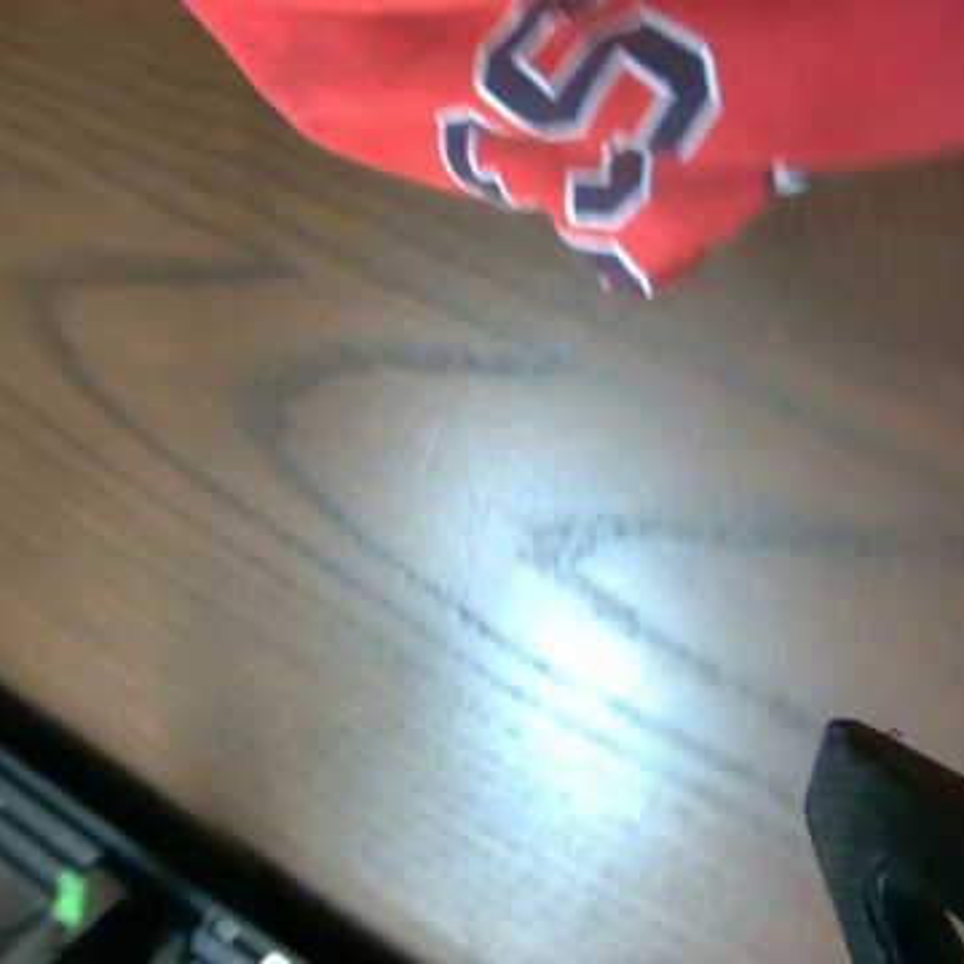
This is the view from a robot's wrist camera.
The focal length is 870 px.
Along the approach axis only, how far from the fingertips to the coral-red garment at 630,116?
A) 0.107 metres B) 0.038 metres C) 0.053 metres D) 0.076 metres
A
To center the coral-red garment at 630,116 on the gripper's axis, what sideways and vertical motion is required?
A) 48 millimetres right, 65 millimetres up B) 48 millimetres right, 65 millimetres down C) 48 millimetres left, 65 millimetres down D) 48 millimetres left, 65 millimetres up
A
